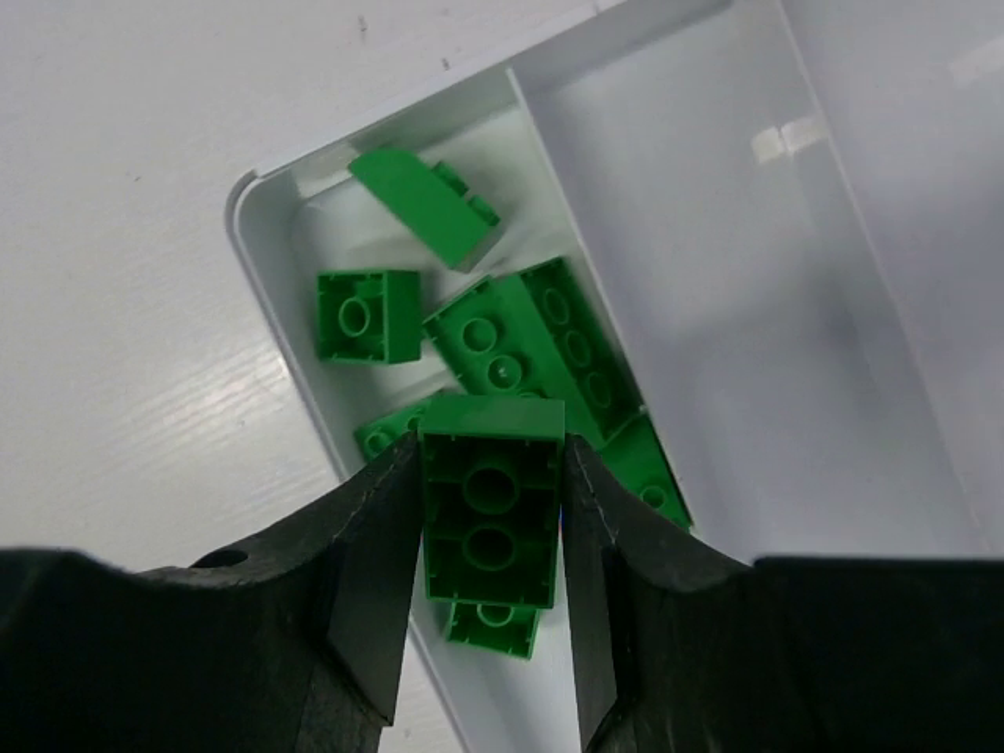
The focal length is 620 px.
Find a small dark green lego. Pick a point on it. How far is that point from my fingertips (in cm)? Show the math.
Where the fingertips would meet: pixel (492, 449), depth ≈ 14.9 cm
Small dark green lego: pixel (367, 306), depth ≈ 20.9 cm
Forward = object depth − fingertip depth = 20.9 − 14.9 = 6.0 cm
Right of the fingertips ≈ -4.4 cm
Down from the fingertips ≈ -4.1 cm
Total distance = √(forward² + right² + down²) = √(6.0² + (-4.4)² + (-4.1)²) = 8.5 cm
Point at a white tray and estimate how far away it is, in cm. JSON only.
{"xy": [653, 148], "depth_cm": 21.8}
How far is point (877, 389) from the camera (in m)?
0.220
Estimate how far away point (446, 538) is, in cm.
13.8
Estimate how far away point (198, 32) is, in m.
0.233
